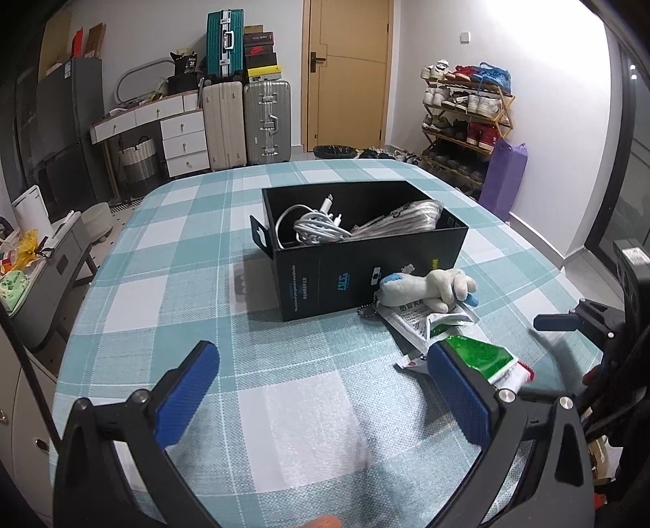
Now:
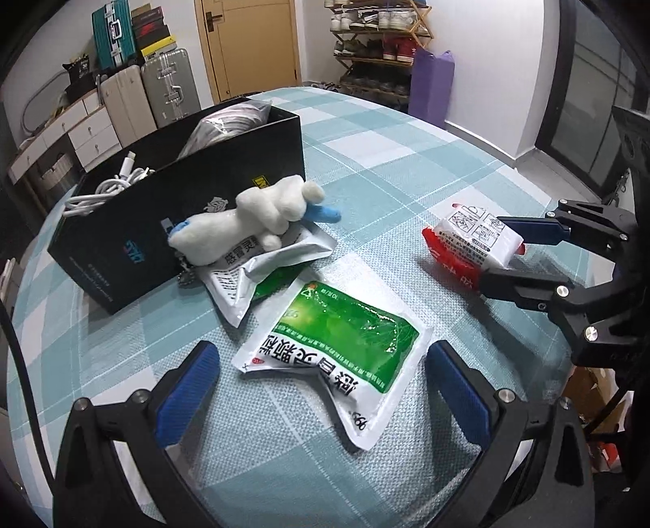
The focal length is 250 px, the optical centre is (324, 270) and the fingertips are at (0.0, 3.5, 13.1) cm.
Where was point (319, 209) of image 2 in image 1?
[470, 293]
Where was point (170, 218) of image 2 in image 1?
[380, 268]
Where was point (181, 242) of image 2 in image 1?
[394, 289]
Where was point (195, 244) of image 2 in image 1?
[401, 294]
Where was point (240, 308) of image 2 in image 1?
[427, 342]
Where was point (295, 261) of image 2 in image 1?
[453, 323]
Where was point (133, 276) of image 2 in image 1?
[329, 298]
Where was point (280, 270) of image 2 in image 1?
[440, 325]
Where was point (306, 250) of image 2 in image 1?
[461, 318]
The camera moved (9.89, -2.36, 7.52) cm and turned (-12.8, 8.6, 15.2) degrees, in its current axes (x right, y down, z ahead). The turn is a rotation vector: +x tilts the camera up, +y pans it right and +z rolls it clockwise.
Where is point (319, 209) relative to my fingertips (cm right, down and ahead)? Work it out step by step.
Same point in image 1: (470, 293)
Lens distortion: too large to triangulate
Estimated depth: about 13.7 cm
Right of the camera = (x - centre x) * depth / focal length = (319 - 324) * 13.7 / 250 = -0.3 cm
Down from the camera = (y - centre y) * depth / focal length = (209 - 270) * 13.7 / 250 = -3.3 cm
From the fingertips = (right, down, depth) - fingertips = (-0.3, -3.3, 13.7) - (0.0, 3.5, 13.1) = (-0.3, -6.8, 0.6) cm
Would closing now pinch that exact spot? no
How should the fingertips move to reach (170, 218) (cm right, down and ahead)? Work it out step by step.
Same point in image 1: (380, 268)
Lens distortion: too large to triangulate
Estimated depth: about 12.4 cm
Right of the camera: about -9.0 cm
Down from the camera: about -3.0 cm
From the fingertips = (right, down, depth) - fingertips = (-9.0, -3.0, 12.4) - (0.0, 3.5, 13.1) = (-9.0, -6.5, -0.7) cm
Would closing now pinch that exact spot? no
